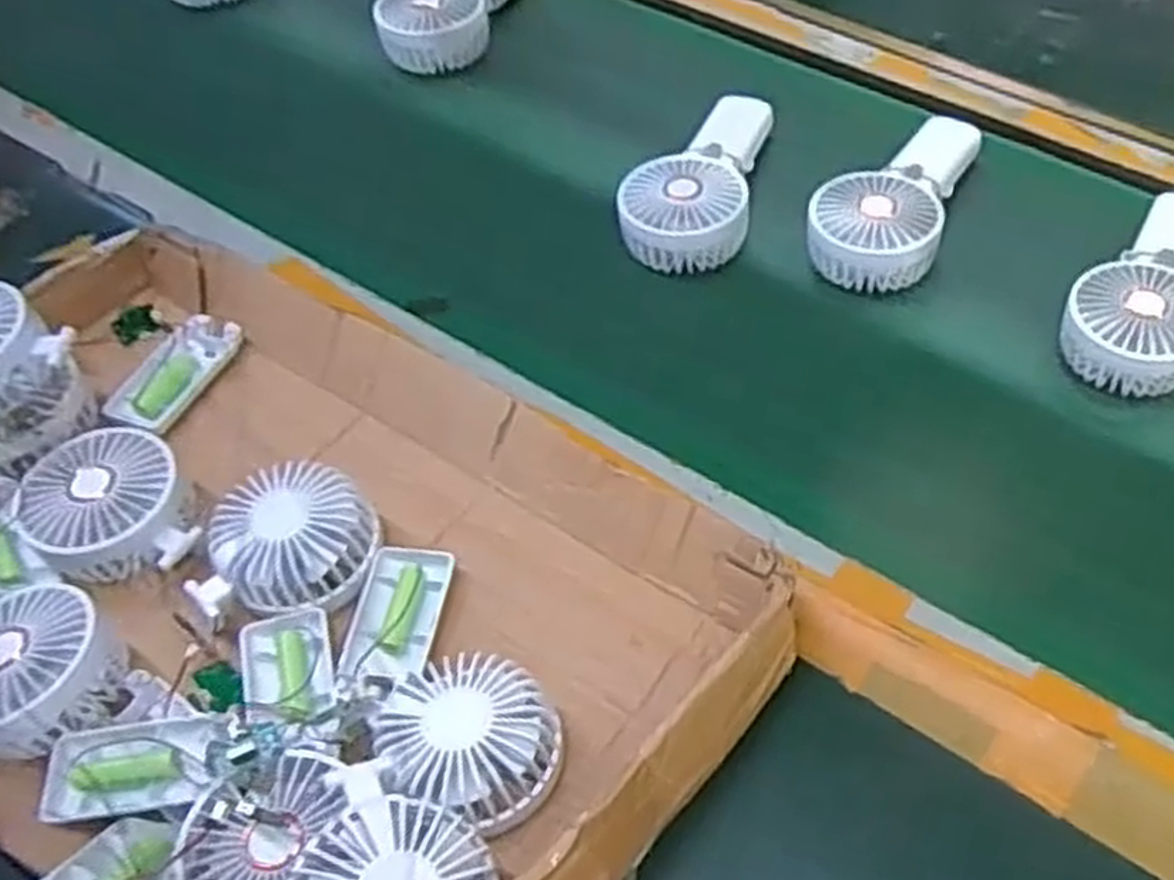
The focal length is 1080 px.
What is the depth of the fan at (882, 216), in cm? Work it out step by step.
Edges: (936, 115), (864, 295)
True size ≈ 13.6 cm
Size in the image = sqrt((936 - 864)^2 + (295 - 115)^2) = 194 px
Depth = focal length * true size / size in the image = 1080 * 13.6 / 194 = 75.7 cm
